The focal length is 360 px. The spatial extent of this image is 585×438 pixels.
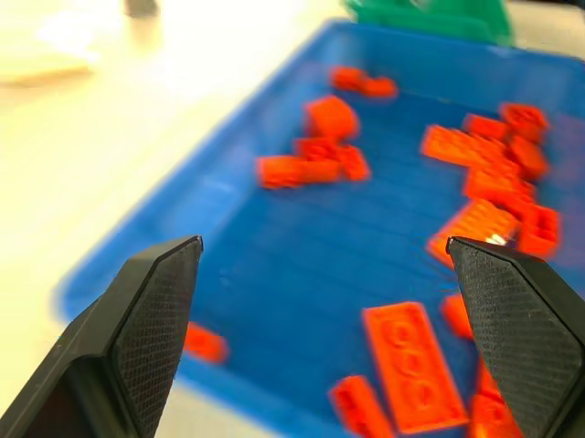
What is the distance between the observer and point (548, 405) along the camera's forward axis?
0.200ft

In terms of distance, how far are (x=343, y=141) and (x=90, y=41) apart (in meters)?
0.325

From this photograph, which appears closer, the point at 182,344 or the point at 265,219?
the point at 182,344

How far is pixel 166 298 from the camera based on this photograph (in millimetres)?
76

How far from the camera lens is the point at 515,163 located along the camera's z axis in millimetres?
272

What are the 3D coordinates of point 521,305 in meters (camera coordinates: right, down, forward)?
(0.044, 0.016, 0.069)

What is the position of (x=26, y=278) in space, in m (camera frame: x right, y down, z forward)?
(-0.166, 0.036, 0.223)

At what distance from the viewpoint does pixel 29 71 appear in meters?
0.362

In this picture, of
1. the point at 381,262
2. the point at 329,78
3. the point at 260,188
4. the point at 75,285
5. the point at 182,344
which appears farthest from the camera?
the point at 329,78

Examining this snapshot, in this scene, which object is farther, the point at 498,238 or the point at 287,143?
the point at 287,143

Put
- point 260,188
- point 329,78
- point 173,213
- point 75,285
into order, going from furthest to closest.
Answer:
1. point 329,78
2. point 260,188
3. point 173,213
4. point 75,285

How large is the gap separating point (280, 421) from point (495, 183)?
0.702 feet

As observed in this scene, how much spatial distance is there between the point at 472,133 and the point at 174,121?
0.861 ft

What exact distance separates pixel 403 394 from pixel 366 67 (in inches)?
12.13

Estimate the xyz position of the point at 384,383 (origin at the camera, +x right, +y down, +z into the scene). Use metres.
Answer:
(0.044, 0.076, 0.168)

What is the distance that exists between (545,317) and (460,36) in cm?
33.7

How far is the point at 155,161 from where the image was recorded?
29.0 cm

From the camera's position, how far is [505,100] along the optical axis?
1.080 ft

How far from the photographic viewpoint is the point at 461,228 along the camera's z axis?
0.748ft

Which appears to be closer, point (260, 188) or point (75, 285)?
point (75, 285)

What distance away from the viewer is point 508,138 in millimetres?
297

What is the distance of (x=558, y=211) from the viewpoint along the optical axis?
0.725 feet
